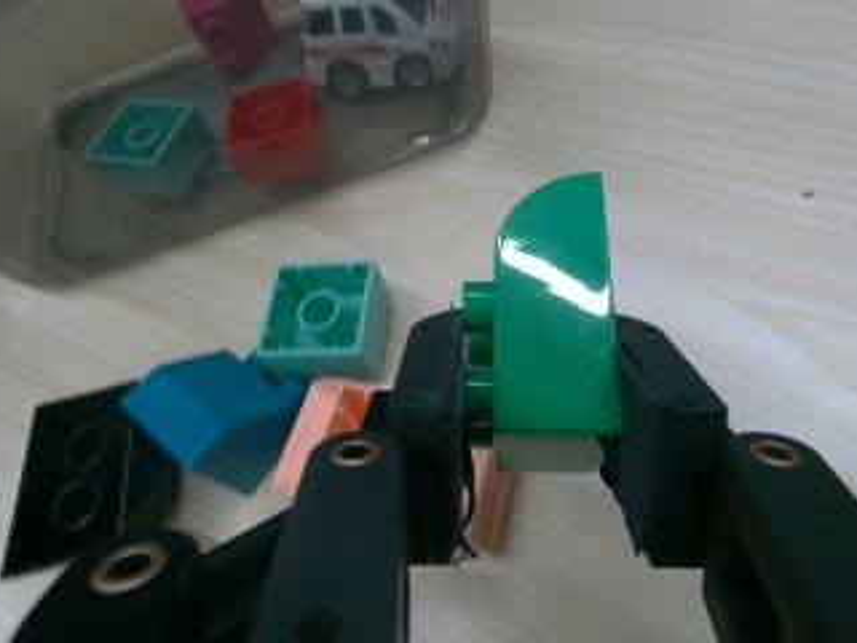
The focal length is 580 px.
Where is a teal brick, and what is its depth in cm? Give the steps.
Location: (153, 146)
Edge pixels: (116, 114), (198, 178)
Size in pixels = √((198 - 116)² + (178 - 114)²) = 104 px
True size ≈ 3.1 cm
Depth = focal length · true size / size in pixels = 580 · 3.1 / 104 = 17.3 cm
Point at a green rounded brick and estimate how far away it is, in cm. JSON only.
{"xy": [558, 328], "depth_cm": 9.2}
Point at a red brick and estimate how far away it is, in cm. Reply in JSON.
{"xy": [274, 127], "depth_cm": 19.1}
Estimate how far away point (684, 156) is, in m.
0.21
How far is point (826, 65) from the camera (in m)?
0.22
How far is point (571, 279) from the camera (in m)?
0.10
